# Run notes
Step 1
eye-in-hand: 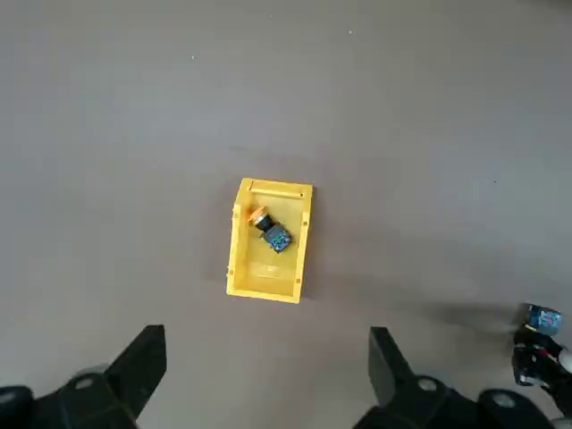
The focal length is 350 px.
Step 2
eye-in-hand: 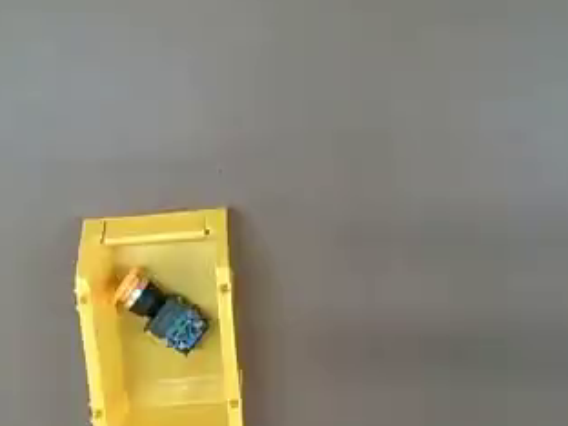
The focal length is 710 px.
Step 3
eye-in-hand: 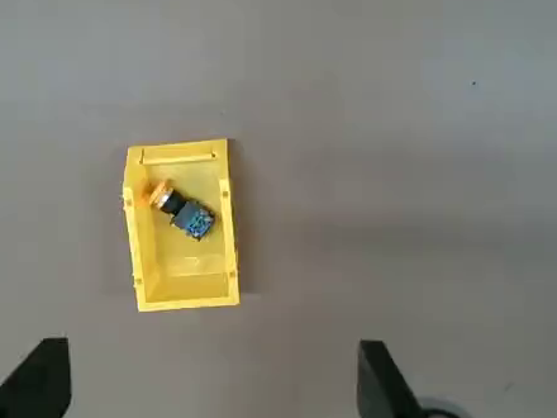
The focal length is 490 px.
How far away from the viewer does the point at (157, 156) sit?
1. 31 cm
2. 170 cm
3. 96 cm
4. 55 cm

4

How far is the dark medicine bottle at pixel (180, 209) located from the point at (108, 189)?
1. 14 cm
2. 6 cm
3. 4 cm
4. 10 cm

4

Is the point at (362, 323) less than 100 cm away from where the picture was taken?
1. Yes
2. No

1

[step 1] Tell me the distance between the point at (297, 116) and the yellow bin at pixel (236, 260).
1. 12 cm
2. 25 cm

2

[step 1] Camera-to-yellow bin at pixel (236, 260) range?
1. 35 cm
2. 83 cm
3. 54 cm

3

